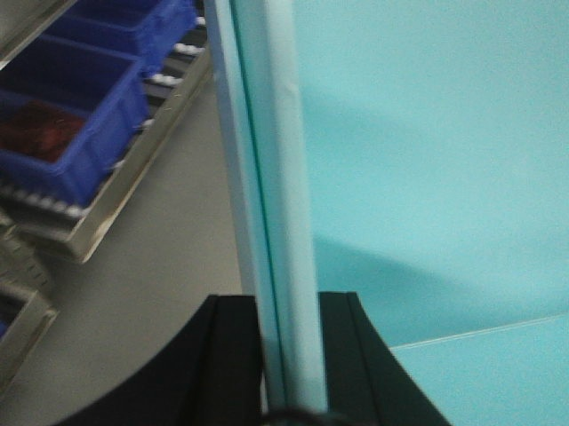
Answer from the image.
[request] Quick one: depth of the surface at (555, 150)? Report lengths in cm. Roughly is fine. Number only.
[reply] 21
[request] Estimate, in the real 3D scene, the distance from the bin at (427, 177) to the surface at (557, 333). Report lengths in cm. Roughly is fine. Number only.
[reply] 12
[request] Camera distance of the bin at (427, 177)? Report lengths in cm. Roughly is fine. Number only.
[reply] 21
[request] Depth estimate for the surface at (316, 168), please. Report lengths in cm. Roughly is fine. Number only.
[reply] 21
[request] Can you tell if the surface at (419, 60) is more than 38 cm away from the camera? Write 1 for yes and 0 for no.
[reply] 0
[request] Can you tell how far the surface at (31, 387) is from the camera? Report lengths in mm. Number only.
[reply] 1125
